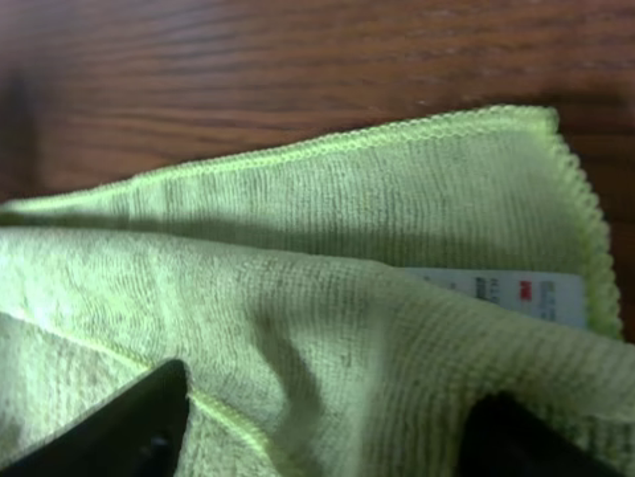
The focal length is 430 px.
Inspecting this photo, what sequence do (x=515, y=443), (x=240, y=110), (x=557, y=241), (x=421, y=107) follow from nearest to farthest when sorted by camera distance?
(x=515, y=443) → (x=557, y=241) → (x=421, y=107) → (x=240, y=110)

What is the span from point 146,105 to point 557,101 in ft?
0.486

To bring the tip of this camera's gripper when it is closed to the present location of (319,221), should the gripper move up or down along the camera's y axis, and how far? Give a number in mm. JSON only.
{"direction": "up", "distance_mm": 39}

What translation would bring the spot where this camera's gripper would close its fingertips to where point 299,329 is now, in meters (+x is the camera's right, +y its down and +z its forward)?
(-0.004, -0.014, 0.002)

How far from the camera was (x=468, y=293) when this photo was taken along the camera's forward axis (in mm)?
91

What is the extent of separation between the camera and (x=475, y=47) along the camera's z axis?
0.105 metres

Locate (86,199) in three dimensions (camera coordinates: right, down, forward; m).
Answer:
(-0.094, -0.016, 0.175)

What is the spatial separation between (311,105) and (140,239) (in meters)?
0.067

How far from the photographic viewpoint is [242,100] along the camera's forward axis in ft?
0.474

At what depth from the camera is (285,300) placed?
9.8cm

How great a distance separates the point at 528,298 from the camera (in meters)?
0.087

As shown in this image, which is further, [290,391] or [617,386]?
[290,391]

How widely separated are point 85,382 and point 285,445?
9.3cm

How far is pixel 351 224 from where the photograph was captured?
0.109 metres

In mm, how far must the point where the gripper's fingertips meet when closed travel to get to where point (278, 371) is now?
12

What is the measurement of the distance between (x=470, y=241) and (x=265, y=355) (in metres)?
0.055

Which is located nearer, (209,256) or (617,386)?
(617,386)

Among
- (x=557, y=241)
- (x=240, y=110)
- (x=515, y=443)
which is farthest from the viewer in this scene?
(x=240, y=110)

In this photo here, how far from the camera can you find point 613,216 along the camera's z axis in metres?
0.086

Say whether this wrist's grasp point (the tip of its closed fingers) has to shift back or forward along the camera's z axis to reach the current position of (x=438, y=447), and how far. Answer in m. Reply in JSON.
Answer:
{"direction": "back", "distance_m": 0.020}

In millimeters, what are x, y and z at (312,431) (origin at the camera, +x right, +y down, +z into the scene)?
(-1, 43, 97)

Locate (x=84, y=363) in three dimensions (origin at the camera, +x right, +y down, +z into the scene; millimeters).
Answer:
(-85, 46, 156)

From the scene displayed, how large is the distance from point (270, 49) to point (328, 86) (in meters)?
0.029

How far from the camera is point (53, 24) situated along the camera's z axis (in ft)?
0.741

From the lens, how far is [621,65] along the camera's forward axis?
0.088 m

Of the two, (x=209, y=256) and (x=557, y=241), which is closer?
(x=557, y=241)

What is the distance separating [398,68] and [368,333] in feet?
0.236
